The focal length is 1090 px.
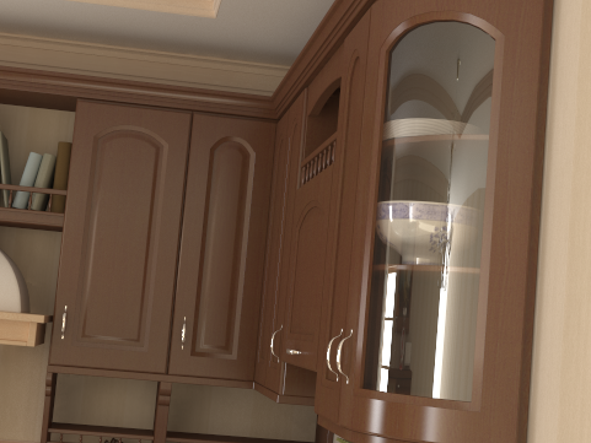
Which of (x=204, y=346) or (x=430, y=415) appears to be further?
(x=204, y=346)

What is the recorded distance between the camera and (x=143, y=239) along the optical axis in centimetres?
376

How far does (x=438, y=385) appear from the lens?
81.8 inches

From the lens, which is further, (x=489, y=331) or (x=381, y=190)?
(x=381, y=190)

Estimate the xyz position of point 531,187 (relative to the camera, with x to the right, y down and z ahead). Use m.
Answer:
(0.45, -0.07, 2.08)

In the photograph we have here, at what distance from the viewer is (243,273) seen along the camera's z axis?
3796mm

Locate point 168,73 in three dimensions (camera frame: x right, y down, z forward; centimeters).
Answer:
(-48, -56, 410)

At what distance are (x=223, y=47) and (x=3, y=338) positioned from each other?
1.29 metres

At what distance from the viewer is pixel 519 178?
208 centimetres

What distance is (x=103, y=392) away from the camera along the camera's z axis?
13.1 feet

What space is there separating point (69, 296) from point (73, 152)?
0.50 meters

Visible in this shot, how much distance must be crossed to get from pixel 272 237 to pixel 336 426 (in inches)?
56.8

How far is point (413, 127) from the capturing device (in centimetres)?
218

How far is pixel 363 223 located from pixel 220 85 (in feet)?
6.51

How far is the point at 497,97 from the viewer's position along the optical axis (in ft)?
6.89

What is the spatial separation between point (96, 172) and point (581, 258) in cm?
222

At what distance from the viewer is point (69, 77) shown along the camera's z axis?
3727 millimetres

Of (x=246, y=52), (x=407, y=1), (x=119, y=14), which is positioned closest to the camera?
(x=407, y=1)

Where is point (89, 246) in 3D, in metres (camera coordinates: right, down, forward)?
(-0.71, 0.08, 3.73)

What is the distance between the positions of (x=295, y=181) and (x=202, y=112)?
72 centimetres

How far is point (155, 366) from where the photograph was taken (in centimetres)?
372

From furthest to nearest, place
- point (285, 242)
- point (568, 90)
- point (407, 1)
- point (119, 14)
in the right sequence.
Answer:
point (119, 14), point (285, 242), point (407, 1), point (568, 90)

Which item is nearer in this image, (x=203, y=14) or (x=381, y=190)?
(x=381, y=190)
